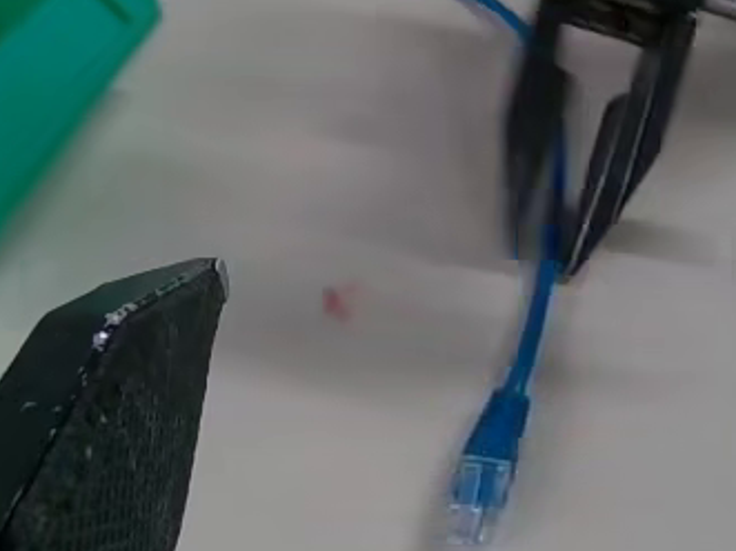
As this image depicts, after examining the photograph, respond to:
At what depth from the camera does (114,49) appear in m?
0.25

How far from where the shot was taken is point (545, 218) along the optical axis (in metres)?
0.24

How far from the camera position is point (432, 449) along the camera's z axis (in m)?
0.20

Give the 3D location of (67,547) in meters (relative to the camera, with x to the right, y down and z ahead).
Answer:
(-0.022, 0.020, 0.067)

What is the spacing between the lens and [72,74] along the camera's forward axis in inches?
9.35

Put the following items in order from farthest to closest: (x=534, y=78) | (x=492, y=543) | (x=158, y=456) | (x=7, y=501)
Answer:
1. (x=534, y=78)
2. (x=492, y=543)
3. (x=158, y=456)
4. (x=7, y=501)

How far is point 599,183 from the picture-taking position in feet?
0.77

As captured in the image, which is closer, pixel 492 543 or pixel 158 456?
pixel 158 456

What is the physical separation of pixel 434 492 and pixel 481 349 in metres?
0.04

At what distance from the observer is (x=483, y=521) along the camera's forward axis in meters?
0.19

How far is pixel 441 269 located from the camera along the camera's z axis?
9.20 inches

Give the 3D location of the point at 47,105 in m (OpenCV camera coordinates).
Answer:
(-0.082, -0.044, 0.231)

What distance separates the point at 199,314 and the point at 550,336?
0.14m

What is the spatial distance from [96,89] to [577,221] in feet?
0.44

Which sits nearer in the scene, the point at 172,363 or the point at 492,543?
the point at 172,363

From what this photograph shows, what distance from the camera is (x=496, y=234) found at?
24.1 centimetres

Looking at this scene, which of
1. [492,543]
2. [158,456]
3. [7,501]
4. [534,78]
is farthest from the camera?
[534,78]

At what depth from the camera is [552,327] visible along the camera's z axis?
0.724 ft

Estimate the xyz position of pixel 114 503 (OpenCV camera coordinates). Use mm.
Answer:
(-20, 18, 73)

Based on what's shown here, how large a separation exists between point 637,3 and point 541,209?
61 millimetres

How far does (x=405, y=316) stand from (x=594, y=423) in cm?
5.4

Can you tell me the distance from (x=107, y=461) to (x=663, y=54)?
0.653 feet
